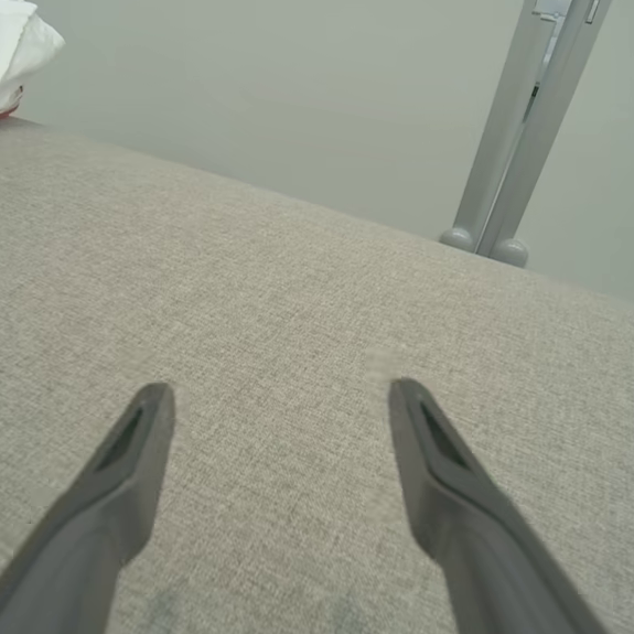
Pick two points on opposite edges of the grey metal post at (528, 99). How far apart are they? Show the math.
Physical span ≈ 6.5 cm
Endpoints: (497, 89), (566, 112)
Apparent span = √((566 − 497)² + (112 − 89)²) = 73 px
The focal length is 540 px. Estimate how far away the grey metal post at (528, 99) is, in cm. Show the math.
Depth = focal length × physical span / apparent span = 540 × 6.5 / 73 = 48.1 cm
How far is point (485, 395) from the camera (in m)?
0.207
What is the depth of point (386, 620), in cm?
14.1
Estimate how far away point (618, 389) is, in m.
0.217
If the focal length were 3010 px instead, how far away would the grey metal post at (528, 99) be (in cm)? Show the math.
Depth = focal length × physical span / apparent span = 3010 × 6.5 / 73 = 268.0 cm
